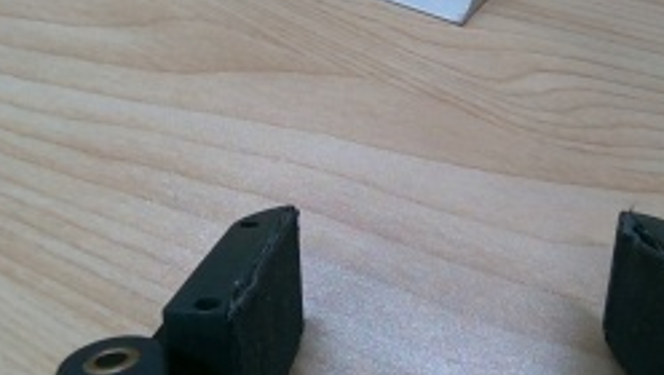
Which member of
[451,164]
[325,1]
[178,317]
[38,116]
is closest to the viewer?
[178,317]

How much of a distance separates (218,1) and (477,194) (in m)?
0.101

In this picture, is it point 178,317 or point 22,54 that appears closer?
point 178,317

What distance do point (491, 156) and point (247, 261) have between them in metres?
0.072

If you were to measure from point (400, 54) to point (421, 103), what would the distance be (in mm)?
20

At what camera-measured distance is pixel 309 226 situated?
121mm

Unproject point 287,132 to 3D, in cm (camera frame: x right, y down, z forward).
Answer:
(-1.0, -1.3, 14.0)

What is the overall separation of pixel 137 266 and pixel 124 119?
0.045 metres

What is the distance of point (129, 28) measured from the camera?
173 millimetres

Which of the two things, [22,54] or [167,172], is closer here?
[167,172]

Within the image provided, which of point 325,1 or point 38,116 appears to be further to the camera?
point 325,1

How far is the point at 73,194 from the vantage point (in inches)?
5.22

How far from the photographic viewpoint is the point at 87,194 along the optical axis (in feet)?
0.434

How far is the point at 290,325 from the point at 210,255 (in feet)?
0.069

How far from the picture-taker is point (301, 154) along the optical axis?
13.5 centimetres

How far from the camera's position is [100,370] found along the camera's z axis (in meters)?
0.065

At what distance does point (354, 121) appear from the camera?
14.1 centimetres

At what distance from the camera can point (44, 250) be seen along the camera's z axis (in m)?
0.123

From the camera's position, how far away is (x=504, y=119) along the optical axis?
13.7 centimetres

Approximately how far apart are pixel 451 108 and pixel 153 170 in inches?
2.75

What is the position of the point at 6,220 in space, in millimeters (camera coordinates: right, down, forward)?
(-66, 7, 129)

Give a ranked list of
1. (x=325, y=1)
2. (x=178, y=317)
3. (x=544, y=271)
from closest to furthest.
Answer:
(x=178, y=317) → (x=544, y=271) → (x=325, y=1)

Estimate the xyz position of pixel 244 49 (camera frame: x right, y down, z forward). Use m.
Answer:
(-0.022, -0.036, 0.163)
